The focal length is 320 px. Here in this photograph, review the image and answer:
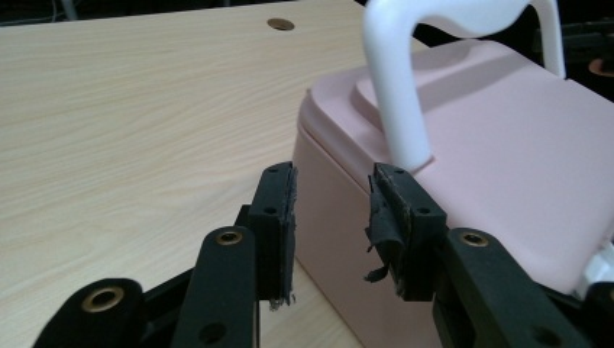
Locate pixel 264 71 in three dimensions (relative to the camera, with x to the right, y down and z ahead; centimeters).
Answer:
(-6.1, -14.5, 44.6)

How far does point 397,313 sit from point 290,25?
20.83 inches

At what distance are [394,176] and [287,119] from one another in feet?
0.992

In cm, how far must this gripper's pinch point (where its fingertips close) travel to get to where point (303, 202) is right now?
10.2

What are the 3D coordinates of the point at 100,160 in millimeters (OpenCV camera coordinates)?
(-193, -13, 292)

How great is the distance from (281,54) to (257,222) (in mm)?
456

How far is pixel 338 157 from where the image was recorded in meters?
0.166

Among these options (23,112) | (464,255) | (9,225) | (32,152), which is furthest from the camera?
(23,112)

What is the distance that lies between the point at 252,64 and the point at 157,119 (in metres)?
0.171

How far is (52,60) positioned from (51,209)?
22.8 centimetres

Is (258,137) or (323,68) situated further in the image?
(323,68)

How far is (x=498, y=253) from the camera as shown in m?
0.066

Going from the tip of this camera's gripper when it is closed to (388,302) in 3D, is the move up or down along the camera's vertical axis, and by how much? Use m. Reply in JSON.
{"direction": "down", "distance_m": 0.067}

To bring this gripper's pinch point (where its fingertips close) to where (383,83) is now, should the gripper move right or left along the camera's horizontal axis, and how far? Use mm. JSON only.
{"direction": "right", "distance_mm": 20}

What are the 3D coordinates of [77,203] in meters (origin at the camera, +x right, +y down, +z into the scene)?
(-0.191, 0.025, 0.259)

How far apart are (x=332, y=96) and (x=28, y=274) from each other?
0.242 m

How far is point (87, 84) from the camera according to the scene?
0.357 meters

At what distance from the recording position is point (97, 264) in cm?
23.1

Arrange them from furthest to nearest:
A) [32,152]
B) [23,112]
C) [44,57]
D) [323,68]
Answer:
1. [323,68]
2. [44,57]
3. [23,112]
4. [32,152]

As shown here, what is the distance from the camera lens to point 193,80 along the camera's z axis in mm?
401

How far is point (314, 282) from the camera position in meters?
0.249

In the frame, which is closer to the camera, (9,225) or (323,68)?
(9,225)

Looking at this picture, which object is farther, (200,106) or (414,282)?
(200,106)

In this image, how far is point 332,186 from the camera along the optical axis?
0.587 ft

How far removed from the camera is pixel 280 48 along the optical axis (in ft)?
1.644

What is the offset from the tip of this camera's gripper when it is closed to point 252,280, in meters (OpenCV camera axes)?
(-0.020, 0.013, -0.054)

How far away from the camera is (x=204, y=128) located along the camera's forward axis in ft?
1.138
